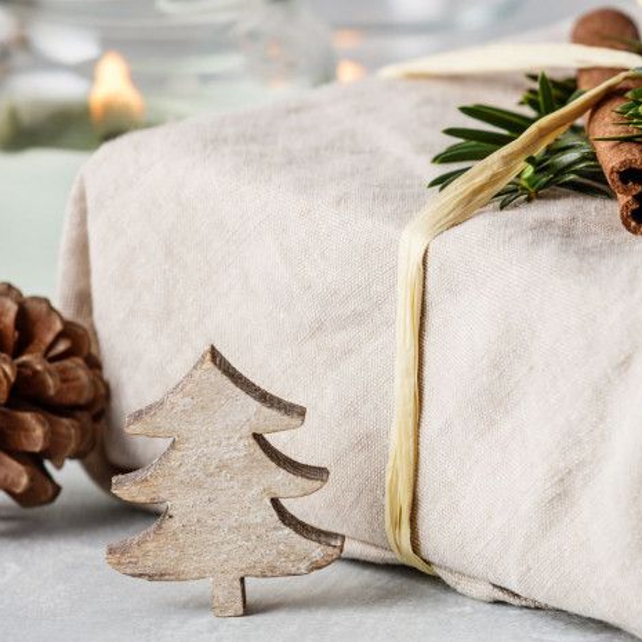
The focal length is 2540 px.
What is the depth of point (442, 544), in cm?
56.8
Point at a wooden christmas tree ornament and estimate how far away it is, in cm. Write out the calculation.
Position in the image: (221, 490)
Opposite edges: (207, 349), (235, 615)
Size in the image = sqrt((235 - 207)^2 + (615 - 349)^2) = 267 px
True size ≈ 5.8 cm
Depth = focal length * true size / size in the image = 2540 * 5.8 / 267 = 55.2 cm
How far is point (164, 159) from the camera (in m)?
0.610
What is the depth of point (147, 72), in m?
0.771
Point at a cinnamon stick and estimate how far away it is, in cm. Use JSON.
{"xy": [604, 122], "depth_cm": 58.4}
